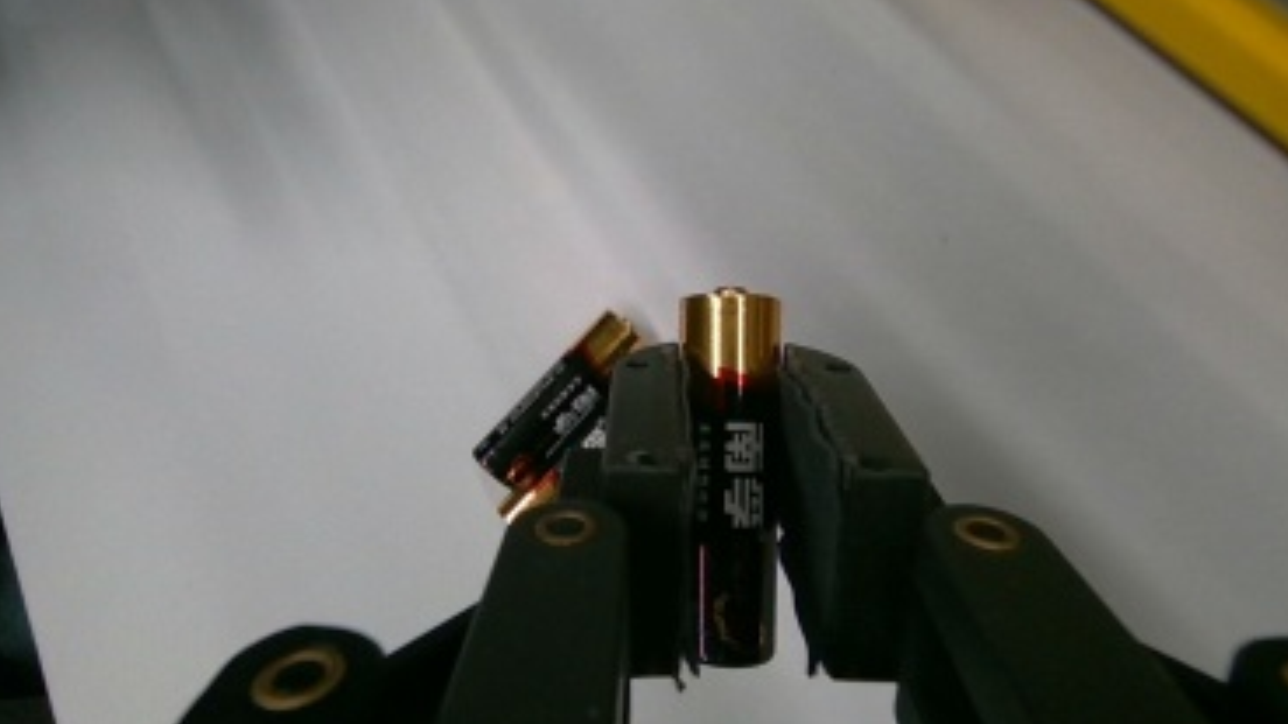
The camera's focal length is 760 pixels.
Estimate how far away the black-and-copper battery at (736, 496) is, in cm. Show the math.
Actual size ≈ 4.8 cm
Edge pixels: (728, 288), (744, 662)
Size in pixels = sqrt((744 - 728)^2 + (662 - 288)^2) = 374 px
Depth = focal length * actual size / size in pixels = 760 * 4.8 / 374 = 9.8 cm
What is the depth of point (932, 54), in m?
0.206
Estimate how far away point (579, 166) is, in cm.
22.0
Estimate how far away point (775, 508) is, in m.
0.095
